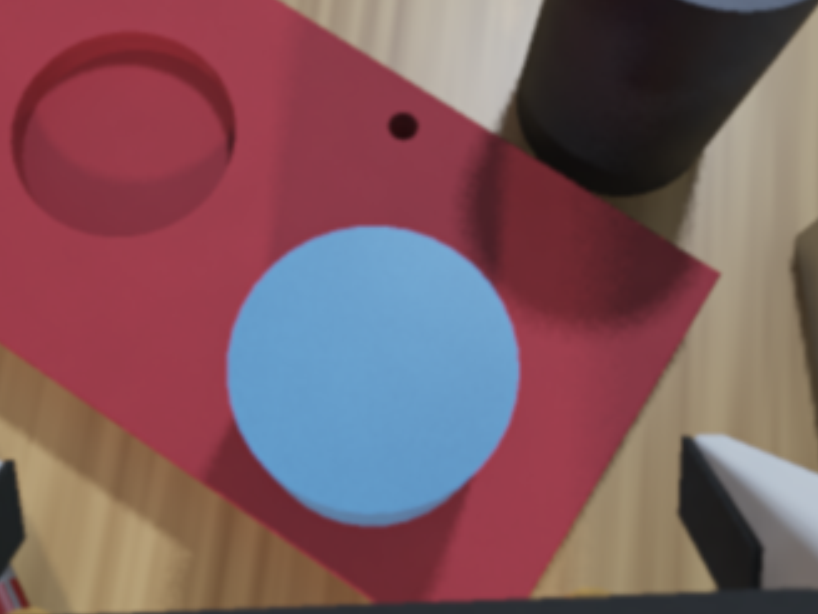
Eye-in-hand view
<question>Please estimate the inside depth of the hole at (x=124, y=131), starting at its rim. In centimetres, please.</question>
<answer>0.7 cm</answer>
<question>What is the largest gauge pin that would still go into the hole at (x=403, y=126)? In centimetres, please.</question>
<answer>0.6 cm</answer>
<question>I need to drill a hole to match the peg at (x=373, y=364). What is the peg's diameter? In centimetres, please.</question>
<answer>4.1 cm</answer>
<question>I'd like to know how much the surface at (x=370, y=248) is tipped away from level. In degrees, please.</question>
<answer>0 degrees</answer>
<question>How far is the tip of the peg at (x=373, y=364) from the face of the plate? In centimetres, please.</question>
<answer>3.4 cm</answer>
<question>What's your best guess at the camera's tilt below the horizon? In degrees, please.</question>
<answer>76 degrees</answer>
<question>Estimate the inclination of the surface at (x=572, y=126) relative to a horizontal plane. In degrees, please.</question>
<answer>90 degrees</answer>
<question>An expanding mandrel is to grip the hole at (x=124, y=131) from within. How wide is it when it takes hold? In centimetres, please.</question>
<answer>4.1 cm</answer>
